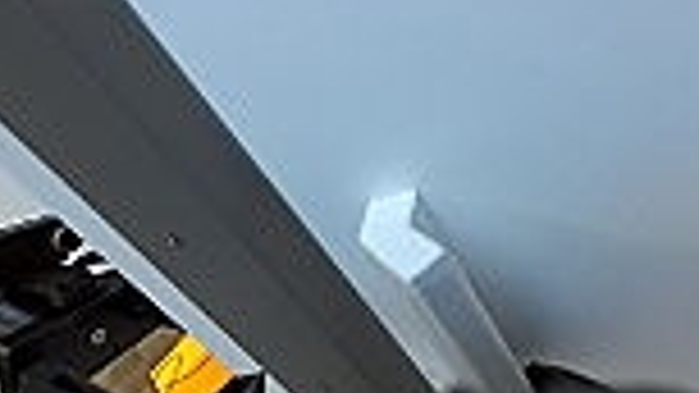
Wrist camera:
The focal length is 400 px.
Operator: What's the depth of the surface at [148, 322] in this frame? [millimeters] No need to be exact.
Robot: 265
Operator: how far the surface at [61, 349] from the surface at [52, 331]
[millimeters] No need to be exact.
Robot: 12
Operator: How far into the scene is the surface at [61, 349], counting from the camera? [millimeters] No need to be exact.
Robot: 215
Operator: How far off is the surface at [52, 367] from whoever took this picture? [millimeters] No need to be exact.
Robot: 205
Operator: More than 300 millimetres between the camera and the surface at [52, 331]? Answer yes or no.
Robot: no
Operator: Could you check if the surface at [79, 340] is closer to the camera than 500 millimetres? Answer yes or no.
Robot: yes
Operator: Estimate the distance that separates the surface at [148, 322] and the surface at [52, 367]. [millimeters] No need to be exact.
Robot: 64
